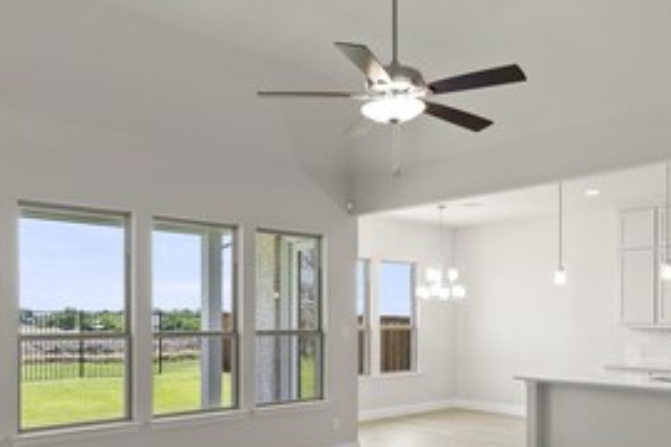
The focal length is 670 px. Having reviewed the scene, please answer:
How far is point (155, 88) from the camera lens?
207 inches

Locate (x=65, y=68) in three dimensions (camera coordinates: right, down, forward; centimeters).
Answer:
(-178, -99, 492)

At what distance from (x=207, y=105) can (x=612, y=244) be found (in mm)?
5477

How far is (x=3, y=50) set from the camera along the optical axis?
4682mm

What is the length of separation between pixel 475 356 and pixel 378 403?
181cm

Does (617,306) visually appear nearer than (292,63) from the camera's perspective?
No

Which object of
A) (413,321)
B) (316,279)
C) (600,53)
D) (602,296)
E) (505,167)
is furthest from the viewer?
(413,321)

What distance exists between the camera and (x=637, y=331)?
7958 millimetres

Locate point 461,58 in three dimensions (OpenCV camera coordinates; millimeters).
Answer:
(944, -1166, 5111)

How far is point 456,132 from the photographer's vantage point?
234 inches

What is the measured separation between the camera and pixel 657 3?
4164 millimetres

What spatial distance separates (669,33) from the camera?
4.26 metres

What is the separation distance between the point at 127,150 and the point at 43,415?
214 centimetres

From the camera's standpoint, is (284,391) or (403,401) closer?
(284,391)

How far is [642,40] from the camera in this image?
440 cm

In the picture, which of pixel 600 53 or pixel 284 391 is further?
pixel 284 391

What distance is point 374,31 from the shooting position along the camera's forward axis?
16.1 ft

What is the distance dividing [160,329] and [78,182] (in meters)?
1.32

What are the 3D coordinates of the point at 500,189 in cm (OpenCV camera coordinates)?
(143, -25, 574)

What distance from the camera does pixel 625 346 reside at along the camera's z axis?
26.5ft

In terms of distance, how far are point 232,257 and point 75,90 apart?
74.7 inches

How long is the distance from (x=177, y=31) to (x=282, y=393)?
133 inches

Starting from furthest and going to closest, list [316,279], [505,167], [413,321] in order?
1. [413,321]
2. [316,279]
3. [505,167]
